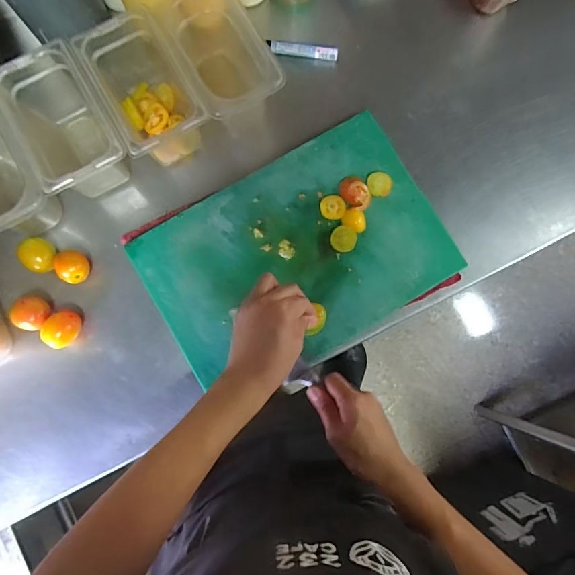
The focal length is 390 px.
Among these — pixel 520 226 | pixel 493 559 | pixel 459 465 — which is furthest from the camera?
pixel 459 465

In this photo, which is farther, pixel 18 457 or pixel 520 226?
pixel 520 226

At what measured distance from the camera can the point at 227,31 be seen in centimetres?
54.0

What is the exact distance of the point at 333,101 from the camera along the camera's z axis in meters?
0.623

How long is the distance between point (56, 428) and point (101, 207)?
0.302 m

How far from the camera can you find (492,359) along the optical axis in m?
1.441

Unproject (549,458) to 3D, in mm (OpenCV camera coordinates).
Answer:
(872, 570, 1284)

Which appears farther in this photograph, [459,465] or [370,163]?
[459,465]

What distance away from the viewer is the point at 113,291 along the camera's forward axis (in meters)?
0.528

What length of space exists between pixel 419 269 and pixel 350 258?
9.4 centimetres

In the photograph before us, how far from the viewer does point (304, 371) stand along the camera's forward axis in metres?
0.504

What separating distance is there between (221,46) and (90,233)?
1.065ft

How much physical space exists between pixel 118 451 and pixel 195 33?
1.893 ft

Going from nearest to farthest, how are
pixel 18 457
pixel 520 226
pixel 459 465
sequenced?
pixel 18 457 < pixel 520 226 < pixel 459 465

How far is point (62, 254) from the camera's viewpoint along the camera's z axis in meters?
0.496

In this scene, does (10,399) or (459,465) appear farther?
(459,465)

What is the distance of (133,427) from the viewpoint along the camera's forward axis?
50.7 cm

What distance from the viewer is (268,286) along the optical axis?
453 millimetres

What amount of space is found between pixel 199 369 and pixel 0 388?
0.266 metres

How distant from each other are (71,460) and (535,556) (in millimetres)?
1003

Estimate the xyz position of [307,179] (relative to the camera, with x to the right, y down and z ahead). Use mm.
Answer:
(28, -148, 529)

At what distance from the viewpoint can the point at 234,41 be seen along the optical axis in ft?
1.792

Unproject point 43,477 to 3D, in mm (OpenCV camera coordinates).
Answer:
(-315, 246, 497)
